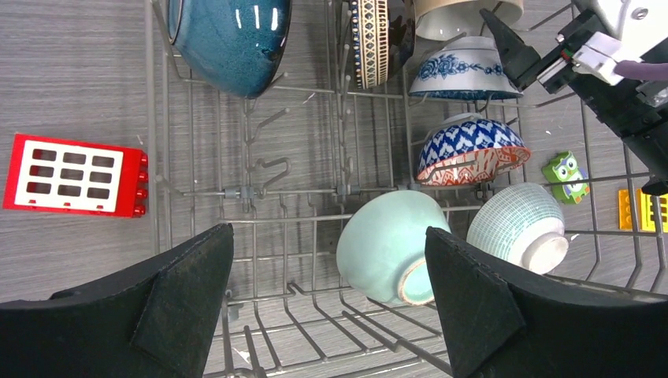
With respect to the gripper tips, the lateral displacement of the pale green bowl at [381, 264] is 1.7 inches to the right.
Centering the tool tip on the rack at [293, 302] calls for a sideways translation of 1.7 inches to the left.
The small toy at [75, 177] lies roughly 10.5 inches from the fingertips.
